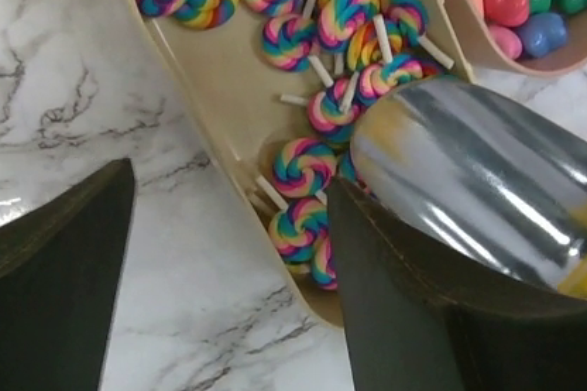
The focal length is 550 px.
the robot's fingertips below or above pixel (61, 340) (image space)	above
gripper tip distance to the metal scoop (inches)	3.5
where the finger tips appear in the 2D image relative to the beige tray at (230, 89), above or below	below
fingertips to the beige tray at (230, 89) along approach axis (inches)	2.9
